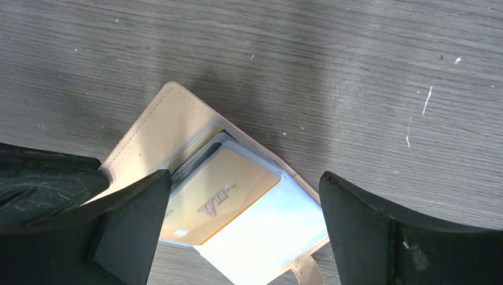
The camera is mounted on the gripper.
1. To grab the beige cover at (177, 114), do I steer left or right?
My answer: left.
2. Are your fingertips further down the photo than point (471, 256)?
No.
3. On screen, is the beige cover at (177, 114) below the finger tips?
No.
